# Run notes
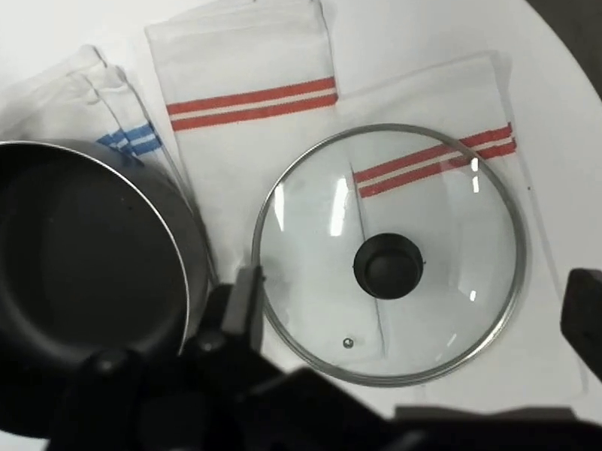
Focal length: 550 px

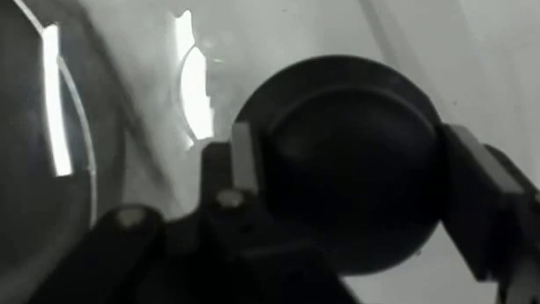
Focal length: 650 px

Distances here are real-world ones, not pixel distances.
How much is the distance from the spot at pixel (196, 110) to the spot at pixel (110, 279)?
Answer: They're about 267 mm apart.
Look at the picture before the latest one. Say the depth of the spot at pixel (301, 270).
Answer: Its depth is about 517 mm.
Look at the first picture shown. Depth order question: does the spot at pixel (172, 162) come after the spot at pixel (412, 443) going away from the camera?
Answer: yes
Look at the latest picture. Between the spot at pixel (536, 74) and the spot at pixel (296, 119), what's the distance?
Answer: Best guess: 253 mm.
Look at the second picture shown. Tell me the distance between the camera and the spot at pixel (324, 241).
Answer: Around 159 mm.
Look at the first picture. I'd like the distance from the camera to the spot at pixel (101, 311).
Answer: It's roughly 535 mm from the lens.
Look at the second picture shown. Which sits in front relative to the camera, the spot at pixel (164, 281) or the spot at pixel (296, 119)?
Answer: The spot at pixel (164, 281) is closest.
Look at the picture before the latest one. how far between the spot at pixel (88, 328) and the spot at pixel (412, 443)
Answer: ~513 mm
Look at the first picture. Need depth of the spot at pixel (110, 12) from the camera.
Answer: Looks like 489 mm.
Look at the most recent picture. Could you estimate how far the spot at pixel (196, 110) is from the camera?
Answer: Approximately 367 mm.
